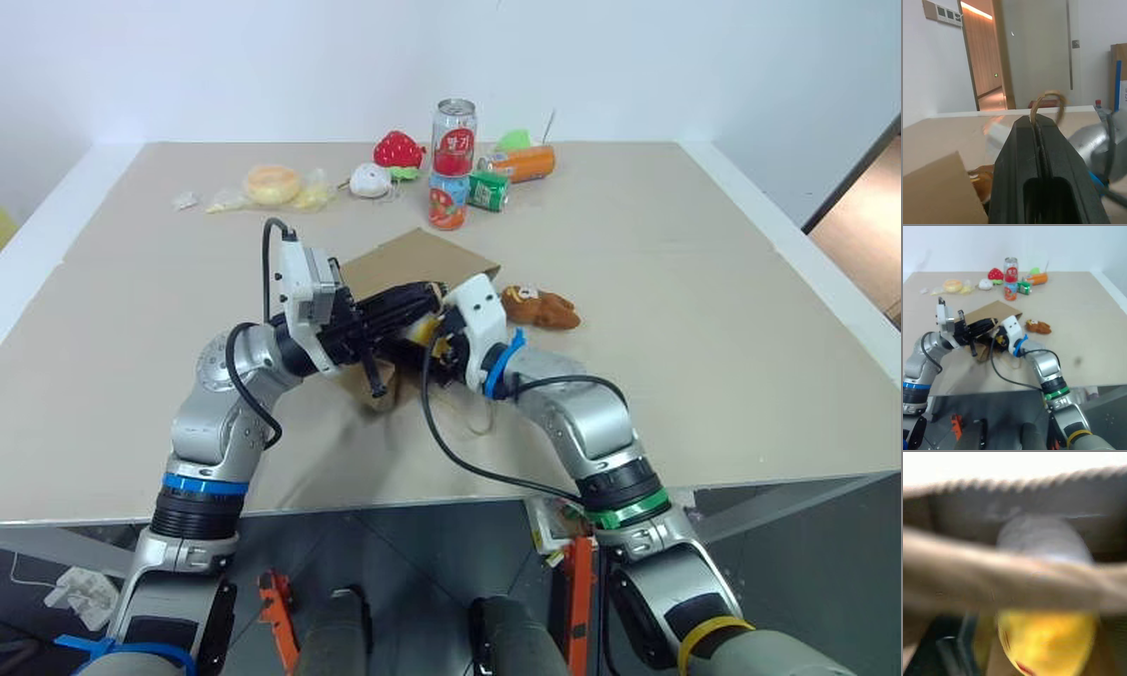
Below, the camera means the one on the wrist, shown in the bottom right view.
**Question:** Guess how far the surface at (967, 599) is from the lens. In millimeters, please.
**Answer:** 73

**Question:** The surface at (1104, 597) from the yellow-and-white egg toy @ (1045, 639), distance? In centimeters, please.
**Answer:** 3.6

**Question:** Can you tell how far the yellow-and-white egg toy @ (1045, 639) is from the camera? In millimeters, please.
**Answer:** 67

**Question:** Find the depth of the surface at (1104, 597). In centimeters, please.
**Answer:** 8.2

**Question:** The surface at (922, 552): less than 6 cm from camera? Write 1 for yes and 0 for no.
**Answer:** 0

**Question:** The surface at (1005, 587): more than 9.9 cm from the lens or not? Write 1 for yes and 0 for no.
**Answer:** 0

